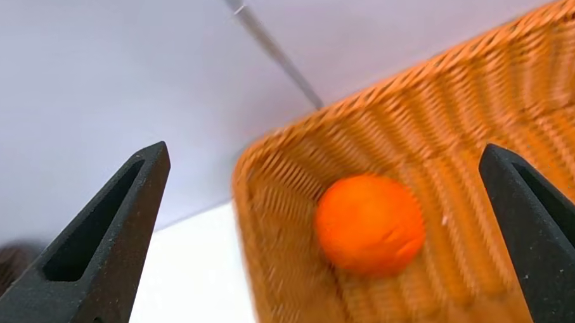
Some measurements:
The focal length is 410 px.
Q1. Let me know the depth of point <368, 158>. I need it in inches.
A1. 13.3 inches

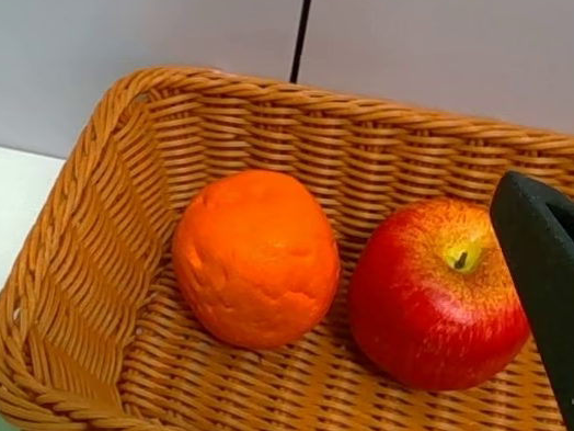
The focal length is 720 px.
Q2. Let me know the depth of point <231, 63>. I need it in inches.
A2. 13.8 inches

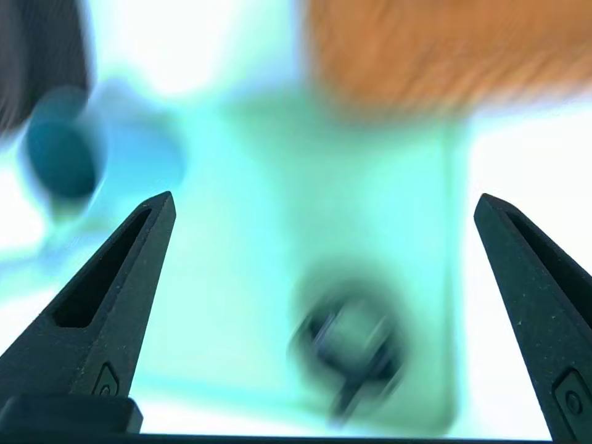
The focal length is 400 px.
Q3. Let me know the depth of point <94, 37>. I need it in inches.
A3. 14.4 inches

